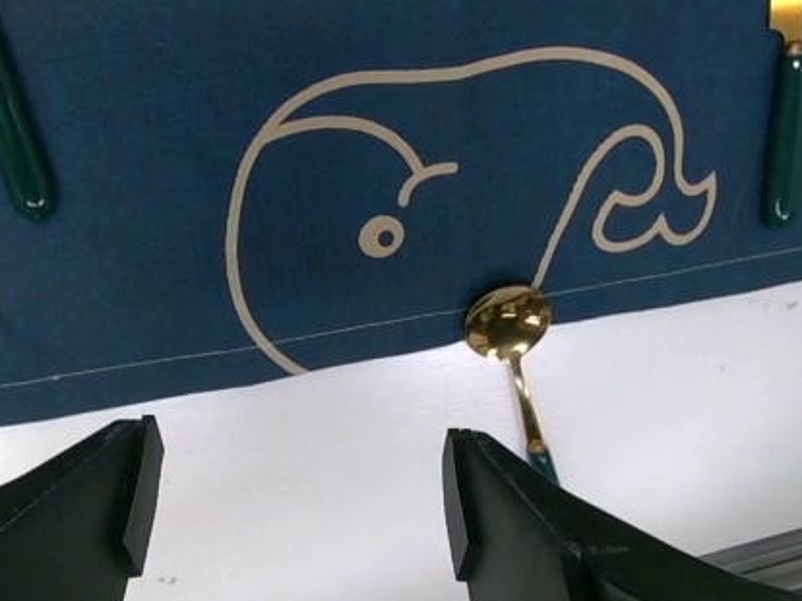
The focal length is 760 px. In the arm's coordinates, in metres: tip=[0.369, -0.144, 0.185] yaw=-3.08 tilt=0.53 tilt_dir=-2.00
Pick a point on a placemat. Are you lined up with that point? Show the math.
Placemat: pixel (334, 113)
Spot straight below the gripper: (198, 229)
Error right in the picture ≈ 0.054 m
Error up in the picture ≈ 0.044 m
Picture right, in the arm's axes = (cos(yaw), sin(yaw)) = (cos(-3.08), sin(-3.08)) = (-0.998, -0.062)
Picture up, in the arm's axes = (-sin(yaw), cos(yaw)) = (0.062, -0.998)
Move = error right × picture right + error up × picture up = 0.054 × (-0.998, -0.062) + 0.044 × (0.062, -0.998) = (-0.051, -0.047) m
Goal = tip + move = (0.369, -0.144) + (-0.051, -0.047) = (0.318, -0.191) m
Length of the move = √((-0.051)² + (-0.047)²) = 0.069 m
Lined up (within 0.02 m)? 0.069 ≥ 0.02, so no
